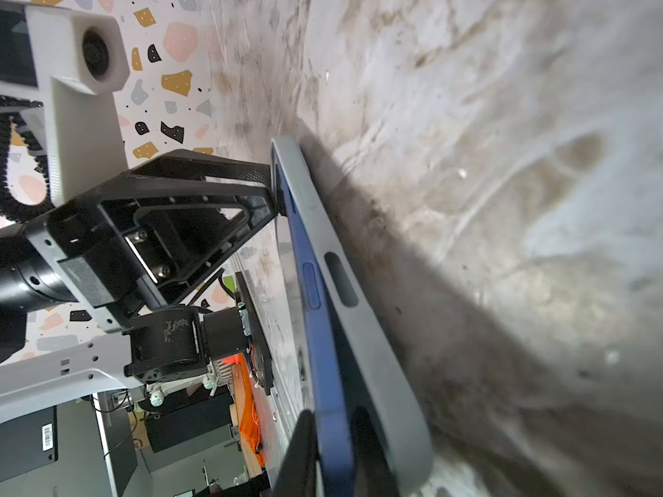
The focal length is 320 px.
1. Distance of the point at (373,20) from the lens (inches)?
3.5 inches
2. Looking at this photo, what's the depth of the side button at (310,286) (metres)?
0.100 metres
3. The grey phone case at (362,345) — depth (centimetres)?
8.9 centimetres
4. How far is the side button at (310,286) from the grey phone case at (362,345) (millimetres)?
23 millimetres
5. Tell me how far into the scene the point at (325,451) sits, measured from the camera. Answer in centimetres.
7.1 centimetres
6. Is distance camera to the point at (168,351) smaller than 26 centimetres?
No
